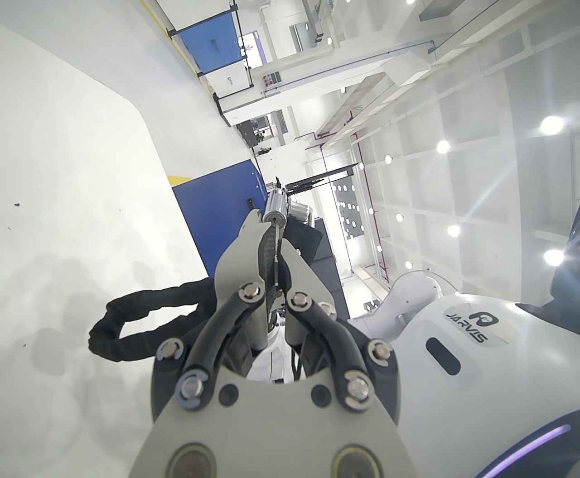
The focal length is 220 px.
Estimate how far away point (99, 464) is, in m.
0.185
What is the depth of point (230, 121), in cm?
518.4
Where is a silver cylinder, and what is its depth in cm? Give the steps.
Location: (277, 206)
Edge pixels: (266, 205), (287, 210)
Size in pixels = √((287 - 266)² + (210 - 205)²) = 22 px
Actual size ≈ 1.5 cm
Depth = focal length · actual size / size in pixels = 220 · 1.5 / 22 = 15.0 cm
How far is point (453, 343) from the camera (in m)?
0.298
